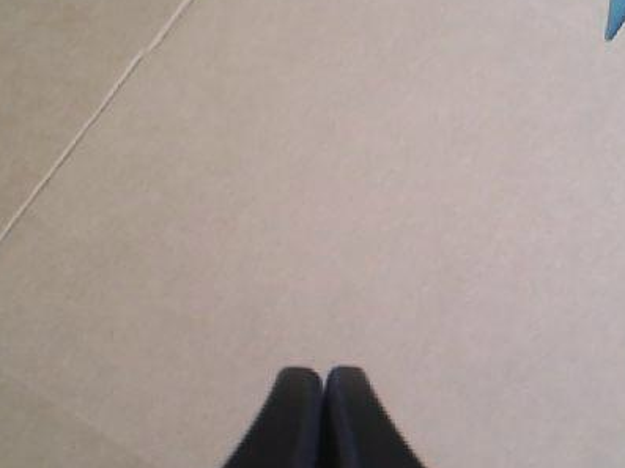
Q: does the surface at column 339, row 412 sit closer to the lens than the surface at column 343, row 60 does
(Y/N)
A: Y
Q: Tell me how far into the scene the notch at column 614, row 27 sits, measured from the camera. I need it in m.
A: 0.38 meters
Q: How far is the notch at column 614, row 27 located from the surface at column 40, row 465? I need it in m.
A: 0.33 meters
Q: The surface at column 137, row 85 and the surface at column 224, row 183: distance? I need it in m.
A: 0.06 meters
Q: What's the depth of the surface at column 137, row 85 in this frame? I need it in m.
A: 0.36 meters
